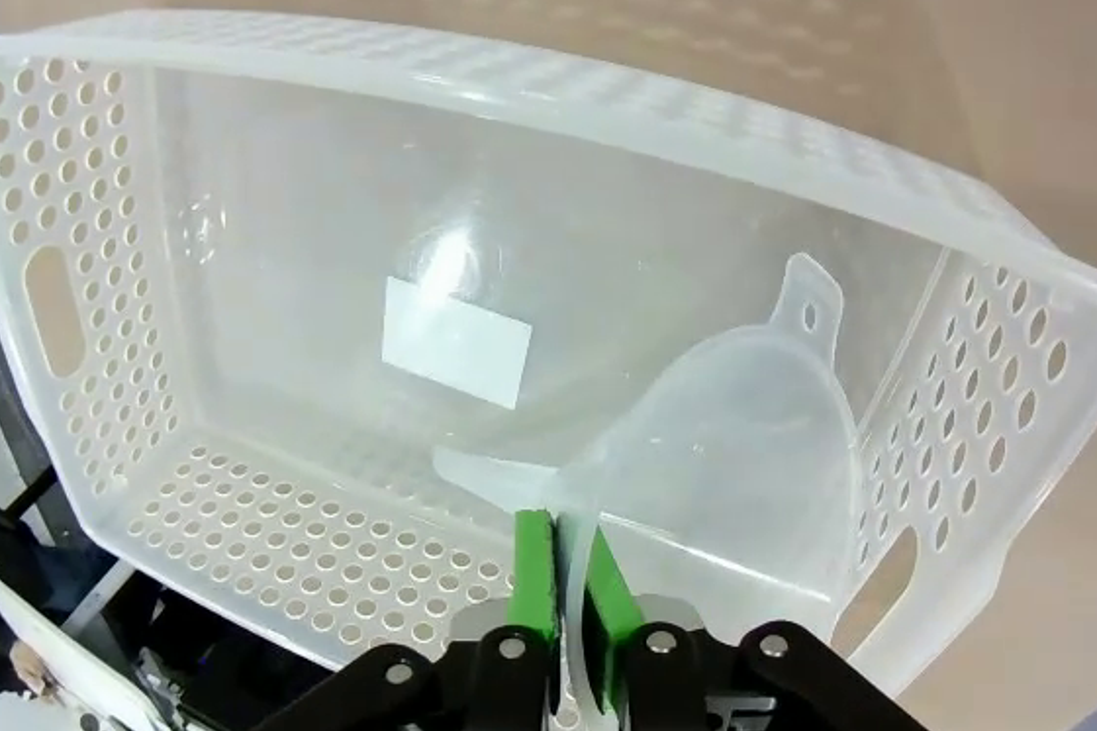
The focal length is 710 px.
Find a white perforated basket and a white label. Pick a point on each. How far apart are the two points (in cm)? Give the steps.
White perforated basket: at (67, 253), depth ~ 19.5 cm
White label: at (459, 338), depth ~ 23.2 cm
Offset in the image plane ~ 13.2 cm
Depth offset = 23.2 - 19.5 = 3.7 cm
Distance = sqrt(offset in the image plane**2 + depth offset**2) = sqrt(13.2**2 + 3.7**2) = 13.7 cm
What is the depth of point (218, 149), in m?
0.219
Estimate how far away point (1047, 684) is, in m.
0.234
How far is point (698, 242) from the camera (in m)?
0.186
